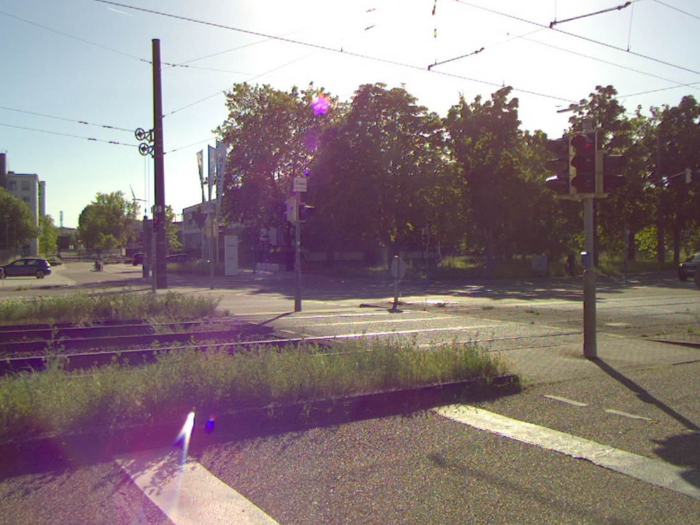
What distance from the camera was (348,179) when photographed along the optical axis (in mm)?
39837

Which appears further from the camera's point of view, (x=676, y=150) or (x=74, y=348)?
(x=676, y=150)

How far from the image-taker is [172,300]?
43.9ft

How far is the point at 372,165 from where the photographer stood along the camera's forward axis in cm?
3975

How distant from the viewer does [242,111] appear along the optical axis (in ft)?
182

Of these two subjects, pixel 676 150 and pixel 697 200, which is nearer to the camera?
pixel 676 150

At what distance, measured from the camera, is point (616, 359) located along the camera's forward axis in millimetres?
8958

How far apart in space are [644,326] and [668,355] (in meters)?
3.36

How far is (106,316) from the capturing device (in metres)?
11.9

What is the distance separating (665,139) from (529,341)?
185ft

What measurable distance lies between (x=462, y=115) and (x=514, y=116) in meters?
5.57

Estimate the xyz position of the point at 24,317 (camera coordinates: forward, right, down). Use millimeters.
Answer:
(11015, -6095, 994)

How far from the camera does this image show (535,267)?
43.2 meters

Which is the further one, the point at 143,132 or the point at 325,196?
the point at 325,196

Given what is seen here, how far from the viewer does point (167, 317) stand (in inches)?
476

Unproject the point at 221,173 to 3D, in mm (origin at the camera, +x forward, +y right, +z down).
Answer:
(48438, -10286, -6818)

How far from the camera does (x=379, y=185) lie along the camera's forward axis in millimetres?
39338

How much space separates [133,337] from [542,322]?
797 centimetres

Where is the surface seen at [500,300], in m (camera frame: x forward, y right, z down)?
(18.57, 4.26, 1.05)

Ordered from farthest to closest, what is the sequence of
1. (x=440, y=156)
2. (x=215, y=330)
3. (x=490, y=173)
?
(x=440, y=156), (x=490, y=173), (x=215, y=330)

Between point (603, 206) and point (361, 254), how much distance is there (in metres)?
20.5

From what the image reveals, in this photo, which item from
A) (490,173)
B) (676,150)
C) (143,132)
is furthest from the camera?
(676,150)

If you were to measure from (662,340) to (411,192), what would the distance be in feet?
104
